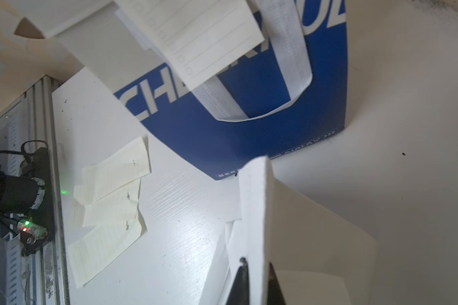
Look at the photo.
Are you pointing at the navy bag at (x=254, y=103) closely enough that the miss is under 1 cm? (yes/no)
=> no
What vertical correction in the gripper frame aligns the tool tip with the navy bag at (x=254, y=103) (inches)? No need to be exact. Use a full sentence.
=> The up/down offset of the navy bag at (x=254, y=103) from the tool axis, in gripper coordinates, is 1 in up.
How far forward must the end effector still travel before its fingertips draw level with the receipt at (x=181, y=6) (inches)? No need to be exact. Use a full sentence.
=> In the gripper's forward direction, the gap from the tips to the receipt at (x=181, y=6) measures 4 in.
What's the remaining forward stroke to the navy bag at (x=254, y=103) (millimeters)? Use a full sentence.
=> For the fingertips to be even with the navy bag at (x=254, y=103), the arm must advance 154 mm.
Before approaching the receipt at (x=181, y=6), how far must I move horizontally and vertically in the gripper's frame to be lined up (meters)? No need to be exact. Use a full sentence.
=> Aligning the claw with the receipt at (x=181, y=6) in the gripper frame takes 0.05 m to the left and 0.10 m up.
